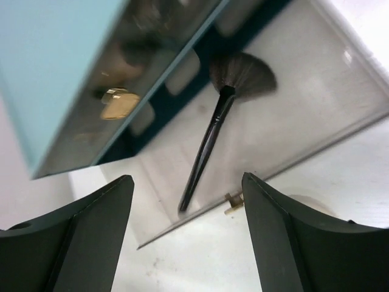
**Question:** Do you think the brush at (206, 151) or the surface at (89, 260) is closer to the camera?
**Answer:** Looks like the surface at (89, 260).

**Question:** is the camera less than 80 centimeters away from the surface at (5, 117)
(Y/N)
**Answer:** Y

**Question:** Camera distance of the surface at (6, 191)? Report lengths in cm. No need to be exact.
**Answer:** It's about 55 centimeters away.

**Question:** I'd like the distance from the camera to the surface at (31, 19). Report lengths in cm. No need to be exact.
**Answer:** Roughly 22 centimeters from the viewpoint.

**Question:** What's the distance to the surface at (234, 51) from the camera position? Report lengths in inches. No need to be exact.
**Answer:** Depth: 11 inches.

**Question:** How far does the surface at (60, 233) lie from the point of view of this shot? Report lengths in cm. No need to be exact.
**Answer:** Depth: 7 centimeters.

